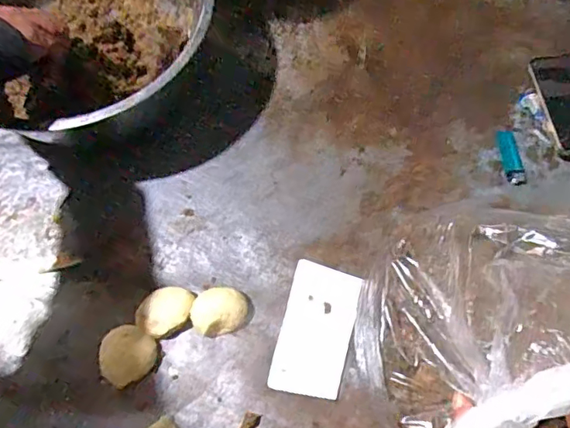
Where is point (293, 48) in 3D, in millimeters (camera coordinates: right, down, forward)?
(14, -252, 792)

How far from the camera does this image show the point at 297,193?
2.245 feet

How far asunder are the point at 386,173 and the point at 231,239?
0.226m

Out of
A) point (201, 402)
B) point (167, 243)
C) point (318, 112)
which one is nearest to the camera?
point (201, 402)

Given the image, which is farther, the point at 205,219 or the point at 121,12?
the point at 121,12

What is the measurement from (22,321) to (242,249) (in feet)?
0.879

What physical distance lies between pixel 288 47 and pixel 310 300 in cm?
39.4

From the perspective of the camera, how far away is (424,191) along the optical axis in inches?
26.93

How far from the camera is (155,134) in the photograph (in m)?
0.675

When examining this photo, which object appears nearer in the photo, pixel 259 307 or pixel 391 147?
pixel 259 307

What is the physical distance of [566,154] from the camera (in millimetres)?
705

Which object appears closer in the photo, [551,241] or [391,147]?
[551,241]

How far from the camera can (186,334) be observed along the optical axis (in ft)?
1.990

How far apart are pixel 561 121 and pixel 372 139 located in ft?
0.887

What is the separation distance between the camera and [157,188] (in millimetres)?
682

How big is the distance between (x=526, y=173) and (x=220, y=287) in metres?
0.439

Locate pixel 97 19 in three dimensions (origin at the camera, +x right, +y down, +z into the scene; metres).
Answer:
(-0.261, -0.272, 0.747)

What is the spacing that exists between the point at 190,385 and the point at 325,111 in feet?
1.331

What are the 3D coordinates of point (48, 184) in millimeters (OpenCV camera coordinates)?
(-298, -37, 679)

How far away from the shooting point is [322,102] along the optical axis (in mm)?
749

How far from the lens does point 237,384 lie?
598 mm

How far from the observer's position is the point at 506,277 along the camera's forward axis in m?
0.395

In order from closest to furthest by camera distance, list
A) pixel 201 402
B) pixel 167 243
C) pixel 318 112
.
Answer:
1. pixel 201 402
2. pixel 167 243
3. pixel 318 112
